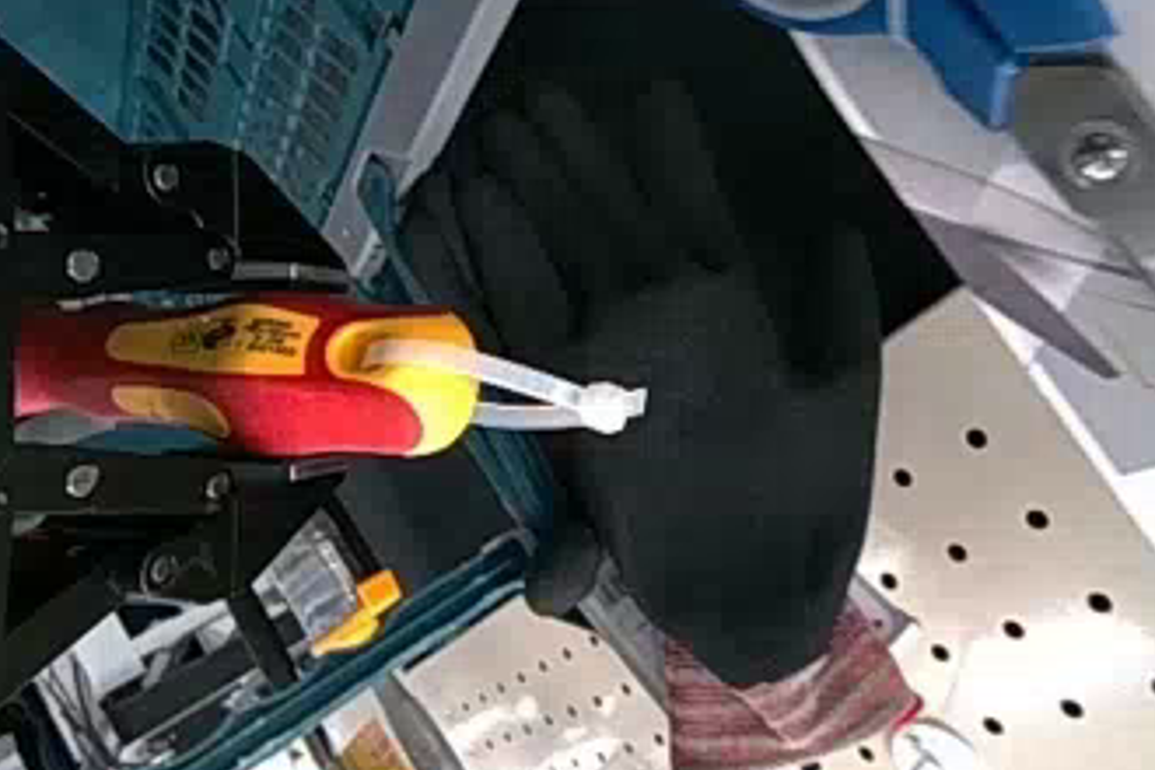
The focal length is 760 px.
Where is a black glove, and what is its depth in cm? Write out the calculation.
Position in the image: (572, 236)
Edge pixels: (529, 95), (853, 577)
Size in the image = √((853 - 529)² + (577 - 95)²) = 581 px
True size ≈ 17.9 cm
Depth = focal length · true size / size in the image = 760 · 17.9 / 581 = 23.4 cm
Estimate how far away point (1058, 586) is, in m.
0.229
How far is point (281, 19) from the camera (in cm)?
23.0
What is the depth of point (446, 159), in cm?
23.2
